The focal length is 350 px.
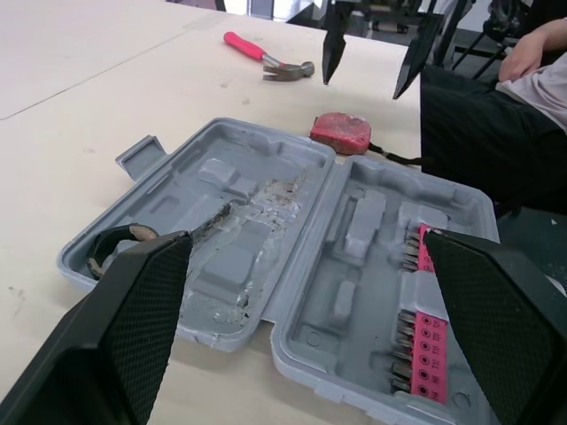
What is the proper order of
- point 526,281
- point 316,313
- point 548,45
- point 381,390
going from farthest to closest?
point 548,45 > point 316,313 > point 381,390 > point 526,281

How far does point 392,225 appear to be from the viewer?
0.833 ft

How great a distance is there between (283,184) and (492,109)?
2.468ft

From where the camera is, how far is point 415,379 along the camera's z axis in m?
0.162

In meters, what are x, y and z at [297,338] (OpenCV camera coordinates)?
(0.009, 0.065, 0.181)

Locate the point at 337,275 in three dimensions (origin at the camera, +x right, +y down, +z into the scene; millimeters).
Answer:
(35, 39, 216)

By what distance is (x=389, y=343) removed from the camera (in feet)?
0.612

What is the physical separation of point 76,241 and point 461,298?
20.3 centimetres

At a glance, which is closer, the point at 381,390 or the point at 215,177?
the point at 381,390

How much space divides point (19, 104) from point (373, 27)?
360mm

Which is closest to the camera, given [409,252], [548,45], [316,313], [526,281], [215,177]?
[526,281]

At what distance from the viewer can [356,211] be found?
255 millimetres

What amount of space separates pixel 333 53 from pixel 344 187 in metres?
0.148

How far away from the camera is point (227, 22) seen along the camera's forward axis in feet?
2.141

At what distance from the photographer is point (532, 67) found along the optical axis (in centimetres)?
89.7

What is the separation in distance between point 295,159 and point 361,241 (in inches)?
4.34

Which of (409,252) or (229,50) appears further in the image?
(229,50)

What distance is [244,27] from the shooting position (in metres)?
0.637

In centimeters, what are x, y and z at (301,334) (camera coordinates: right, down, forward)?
(1.1, 6.4, 18.3)

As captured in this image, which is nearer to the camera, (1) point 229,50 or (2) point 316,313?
(2) point 316,313

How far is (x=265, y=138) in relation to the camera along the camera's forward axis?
12.62 inches

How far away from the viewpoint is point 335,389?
157 mm

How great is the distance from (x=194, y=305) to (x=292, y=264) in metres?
0.062
